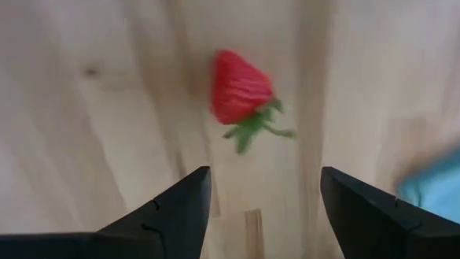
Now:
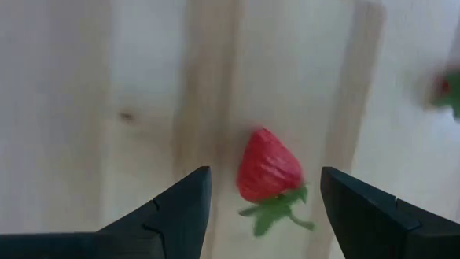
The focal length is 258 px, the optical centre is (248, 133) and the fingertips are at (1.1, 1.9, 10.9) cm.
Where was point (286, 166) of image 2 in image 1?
[254, 86]
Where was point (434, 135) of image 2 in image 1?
[417, 20]
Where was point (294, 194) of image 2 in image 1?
[268, 108]
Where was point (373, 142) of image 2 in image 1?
[348, 44]
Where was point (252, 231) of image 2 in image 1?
[236, 150]
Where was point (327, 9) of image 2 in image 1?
out of view
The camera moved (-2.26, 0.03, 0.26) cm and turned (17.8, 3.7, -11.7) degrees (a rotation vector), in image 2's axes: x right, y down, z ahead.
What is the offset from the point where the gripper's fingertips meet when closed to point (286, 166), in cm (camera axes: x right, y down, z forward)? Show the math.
Same point in image 1: (254, 86)
Lens distortion: small
With the camera's turn undone = (254, 86) rotated by (-17.8, -3.7, 11.7) degrees = (238, 167)
Disparity in x = 238 - 286 = -48 px
Pixels from centre = 238 - 248 = -10 px
Depth = (focal length × move right - pixels from centre × move ahead) / disparity = (258 × (-2.26) - (-10) × 0.26) / (-48) = (-583.08 - (-2.6)) / (-48) = -580.48 / (-48) = 12.1 cm
Right of the camera = (x - centre x) × depth / focal length = (286 - 248) × 12.1 / 258 = 1.8 cm
Down from the camera = (y - centre y) × depth / focal length = (166 - 133) × 12.1 / 258 = 1.5 cm
Offset = (right, down, depth) - fingertips = (1.8, 1.5, 12.1) - (1.1, 1.9, 10.9) = (0.7, -0.4, 1.2) cm
Would closing now pinch that exact spot? maybe
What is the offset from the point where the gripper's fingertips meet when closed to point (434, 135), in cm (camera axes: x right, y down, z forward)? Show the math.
Same point in image 1: (417, 20)
Lens distortion: small
With the camera's turn undone = (417, 20) rotated by (-17.8, -3.7, 11.7) degrees = (395, 139)
Disparity in x = 395 - 434 = -39 px
Pixels from centre = 395 - 248 = 147 px
Depth = (focal length × move right - pixels from centre × move ahead) / disparity = (258 × (-2.26) - 147 × 0.26) / (-39) = (-583.08 - 38.22) / (-39) = -621.3 / (-39) = 15.9 cm
Right of the camera ≈ 11.6 cm
Down from the camera ≈ 0.2 cm
Offset = (right, down, depth) - fingertips = (11.6, 0.2, 15.9) - (1.1, 1.9, 10.9) = (10.5, -1.7, 5.0) cm
Would closing now pinch that exact spot? no
